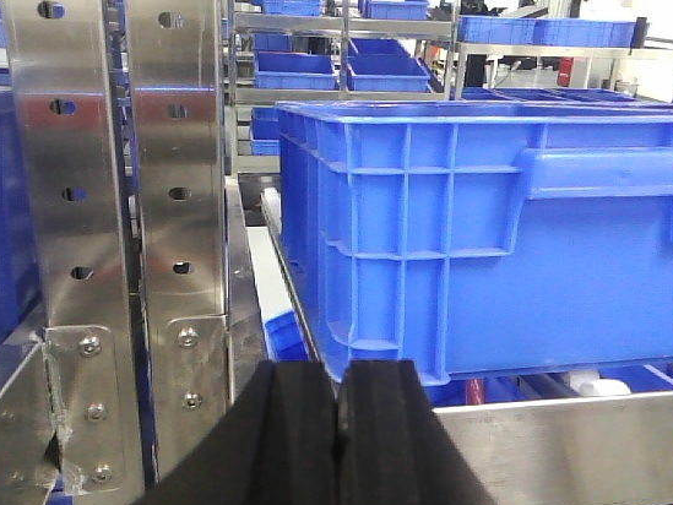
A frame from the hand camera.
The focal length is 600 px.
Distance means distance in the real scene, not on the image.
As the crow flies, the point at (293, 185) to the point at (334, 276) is 20.9 centimetres.
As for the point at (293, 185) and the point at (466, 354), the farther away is the point at (293, 185).
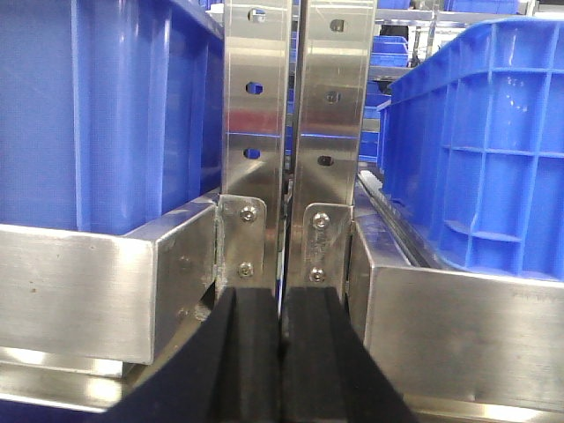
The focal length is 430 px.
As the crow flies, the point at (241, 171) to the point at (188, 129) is 6.2 centimetres.
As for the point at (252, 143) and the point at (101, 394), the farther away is the point at (252, 143).
